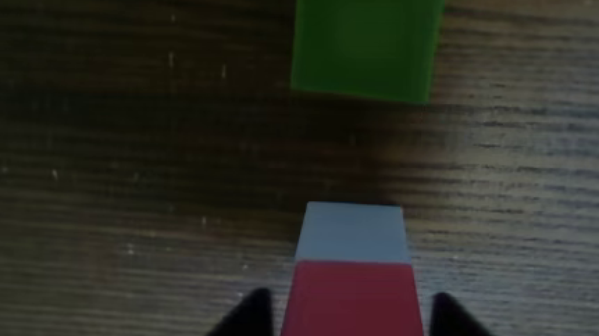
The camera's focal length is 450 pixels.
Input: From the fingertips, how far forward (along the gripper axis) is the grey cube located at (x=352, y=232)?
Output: 18 mm
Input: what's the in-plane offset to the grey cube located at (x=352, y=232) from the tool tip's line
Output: 0 mm right, then 9 mm up
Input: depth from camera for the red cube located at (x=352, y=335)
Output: 79 mm
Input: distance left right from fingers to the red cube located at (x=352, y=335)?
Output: 2 mm right
